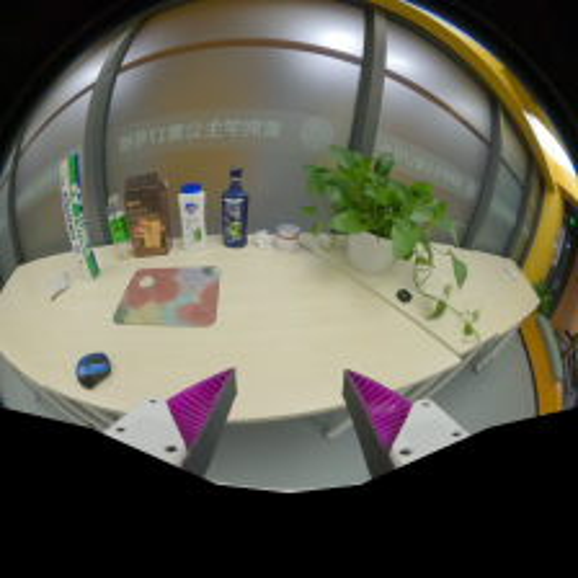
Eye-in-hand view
Q: Work out how far the pale desk near <285, 349> is from the camera's viewpoint. Give it in millimeters. A rough figure will do.
A: 414 millimeters.
Q: does the camera sit more than 1000 millimeters from the potted plant near <375, 207>
Return a boolean.
A: False
Q: Point to the brown box, then give the depth in millimeters.
A: <145, 212>, 509 millimeters
Q: Can you see a dark bottle? Return a boolean.
A: True
Q: How far does the camera sit from the point at <109, 290> in millimeters? A rough figure will do.
A: 460 millimeters.
